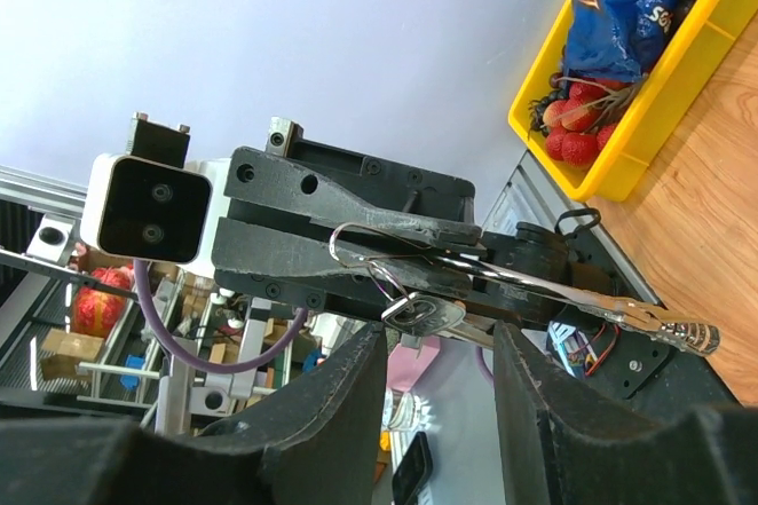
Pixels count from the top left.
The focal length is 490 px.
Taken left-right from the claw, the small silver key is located 0.3 centimeters to the left.
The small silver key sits 20.5 centimeters from the camera.
